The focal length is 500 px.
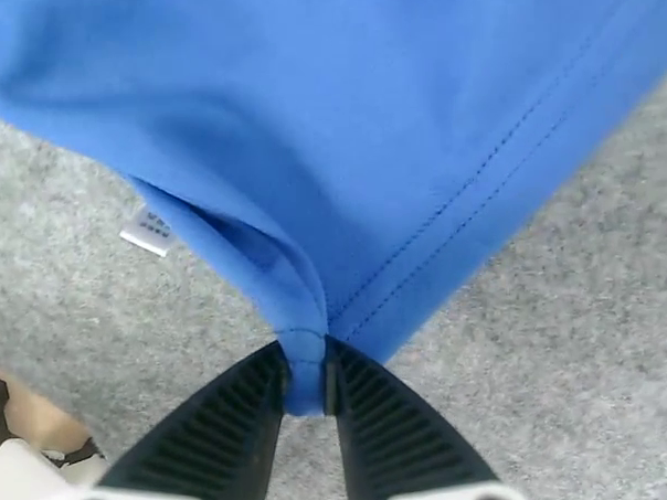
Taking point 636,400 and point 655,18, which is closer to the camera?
point 655,18

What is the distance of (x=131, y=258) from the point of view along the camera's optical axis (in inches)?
6.73

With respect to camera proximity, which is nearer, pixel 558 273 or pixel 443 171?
pixel 443 171

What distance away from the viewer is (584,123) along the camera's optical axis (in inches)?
5.41

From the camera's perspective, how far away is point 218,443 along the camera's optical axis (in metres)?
0.090

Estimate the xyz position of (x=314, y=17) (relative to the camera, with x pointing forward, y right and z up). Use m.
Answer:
(0.130, -0.005, 0.061)

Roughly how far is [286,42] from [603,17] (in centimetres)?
8.3

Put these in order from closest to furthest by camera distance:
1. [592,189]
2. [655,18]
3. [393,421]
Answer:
[393,421]
[655,18]
[592,189]

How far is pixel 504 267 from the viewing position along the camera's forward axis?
168mm

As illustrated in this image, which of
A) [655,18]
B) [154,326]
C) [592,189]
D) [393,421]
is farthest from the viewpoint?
[154,326]

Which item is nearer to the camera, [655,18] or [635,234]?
[655,18]

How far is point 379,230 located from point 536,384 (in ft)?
0.309

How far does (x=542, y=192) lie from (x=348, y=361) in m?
0.076

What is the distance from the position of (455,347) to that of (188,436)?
0.116 m

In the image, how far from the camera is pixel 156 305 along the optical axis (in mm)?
178

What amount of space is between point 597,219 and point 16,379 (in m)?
0.219

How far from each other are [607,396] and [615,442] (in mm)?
25

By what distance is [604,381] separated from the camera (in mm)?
186

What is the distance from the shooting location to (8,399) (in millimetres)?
200

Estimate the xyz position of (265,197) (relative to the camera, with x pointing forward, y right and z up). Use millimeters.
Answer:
(141, -19, 15)

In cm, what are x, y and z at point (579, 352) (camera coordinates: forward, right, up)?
(18.1, 9.0, -3.8)

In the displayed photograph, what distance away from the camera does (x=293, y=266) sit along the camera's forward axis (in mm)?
136

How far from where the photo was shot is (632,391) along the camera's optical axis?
18.7 cm
